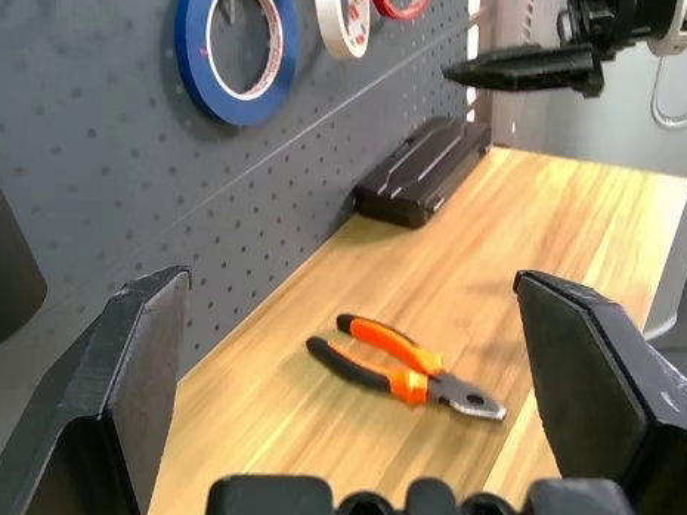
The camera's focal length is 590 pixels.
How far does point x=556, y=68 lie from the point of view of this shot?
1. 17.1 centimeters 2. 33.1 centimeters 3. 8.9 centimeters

2. 33.1 centimeters

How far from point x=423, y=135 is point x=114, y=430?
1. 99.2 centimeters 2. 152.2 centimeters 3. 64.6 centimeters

3. 64.6 centimeters

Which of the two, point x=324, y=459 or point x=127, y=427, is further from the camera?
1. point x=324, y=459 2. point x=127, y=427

1. point x=324, y=459

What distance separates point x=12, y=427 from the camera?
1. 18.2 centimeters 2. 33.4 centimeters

2. 33.4 centimeters

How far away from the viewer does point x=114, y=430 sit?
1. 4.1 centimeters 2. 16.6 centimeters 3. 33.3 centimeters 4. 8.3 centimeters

4. 8.3 centimeters

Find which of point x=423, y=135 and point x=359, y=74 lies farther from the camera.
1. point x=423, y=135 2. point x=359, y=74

1. point x=423, y=135

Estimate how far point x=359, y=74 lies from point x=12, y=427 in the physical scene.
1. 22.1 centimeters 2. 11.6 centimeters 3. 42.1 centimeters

3. 42.1 centimeters

